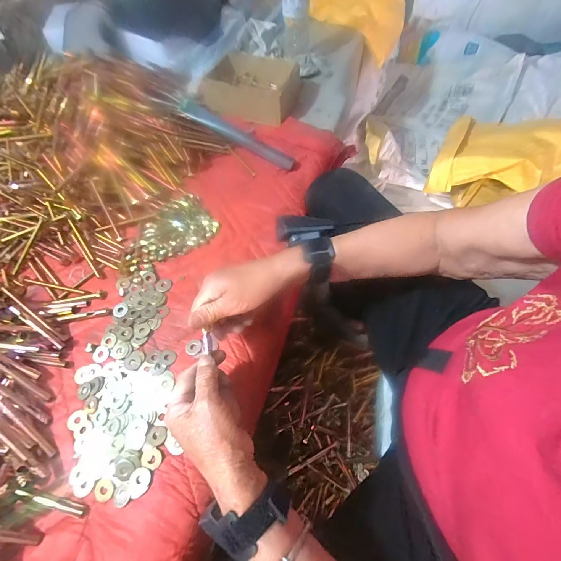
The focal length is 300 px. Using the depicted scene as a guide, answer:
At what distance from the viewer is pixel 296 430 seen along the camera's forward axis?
1.891 feet

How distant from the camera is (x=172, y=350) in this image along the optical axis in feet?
1.34

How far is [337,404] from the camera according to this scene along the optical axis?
0.63m

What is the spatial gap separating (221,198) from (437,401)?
1.490ft

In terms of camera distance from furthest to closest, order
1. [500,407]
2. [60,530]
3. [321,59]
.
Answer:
[321,59]
[60,530]
[500,407]

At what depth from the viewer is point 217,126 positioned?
1.878ft

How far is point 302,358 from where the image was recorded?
2.293ft

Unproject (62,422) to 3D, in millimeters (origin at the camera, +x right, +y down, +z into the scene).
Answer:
(-266, 173, 371)

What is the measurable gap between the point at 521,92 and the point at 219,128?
140.3 cm

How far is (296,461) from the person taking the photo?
1.797 ft

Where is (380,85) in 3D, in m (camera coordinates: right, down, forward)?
(0.376, -0.736, 1.147)

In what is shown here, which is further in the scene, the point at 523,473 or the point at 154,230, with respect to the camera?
the point at 154,230

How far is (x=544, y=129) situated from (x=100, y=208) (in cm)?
120.2

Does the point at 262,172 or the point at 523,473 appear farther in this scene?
the point at 262,172

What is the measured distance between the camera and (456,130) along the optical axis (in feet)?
3.36

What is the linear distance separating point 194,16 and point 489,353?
886 millimetres

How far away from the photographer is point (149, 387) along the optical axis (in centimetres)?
37.9

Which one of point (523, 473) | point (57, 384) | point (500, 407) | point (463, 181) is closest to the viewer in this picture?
point (523, 473)

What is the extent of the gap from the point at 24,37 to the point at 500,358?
1399mm

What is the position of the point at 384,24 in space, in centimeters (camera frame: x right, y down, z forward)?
(34.8, -85.7, 102.0)

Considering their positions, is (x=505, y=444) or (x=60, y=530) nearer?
(x=505, y=444)

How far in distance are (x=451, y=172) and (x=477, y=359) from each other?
935 mm

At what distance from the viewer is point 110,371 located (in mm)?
392
